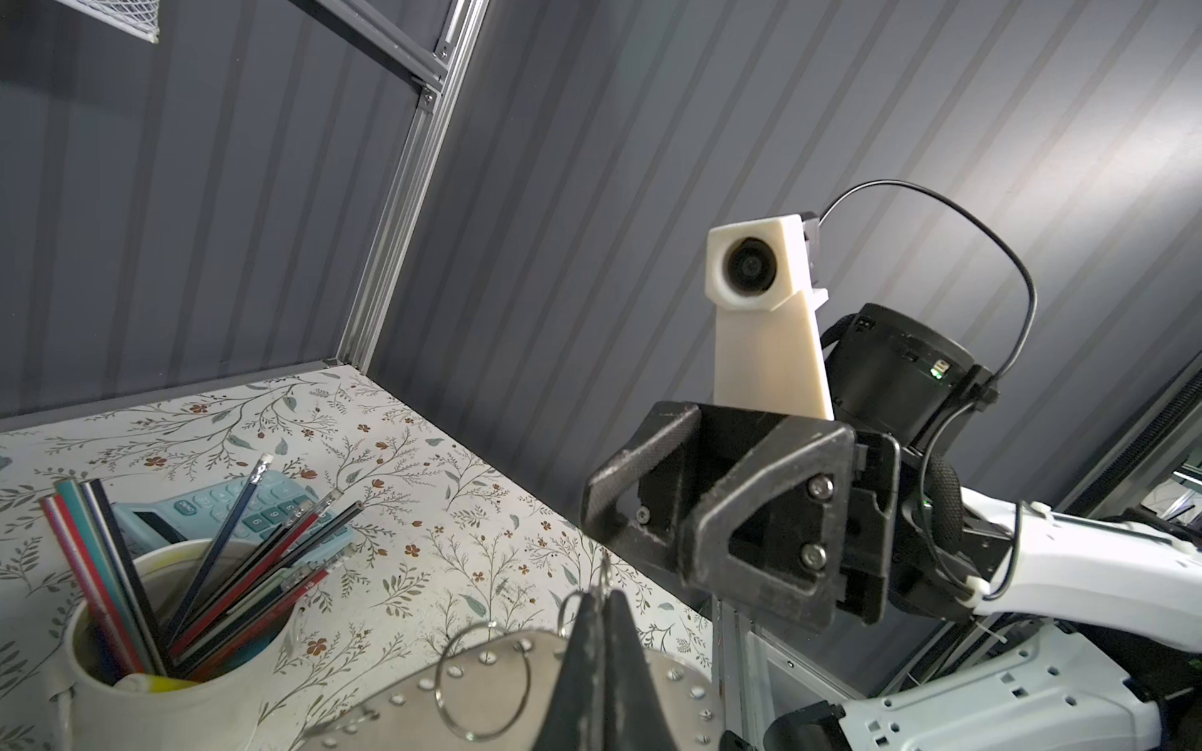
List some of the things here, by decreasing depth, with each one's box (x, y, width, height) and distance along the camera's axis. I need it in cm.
light blue calculator: [113, 471, 240, 90], 36.9 cm
pencil: [164, 454, 108, 195], 26.3 cm
pencil: [81, 479, 87, 197], 23.2 cm

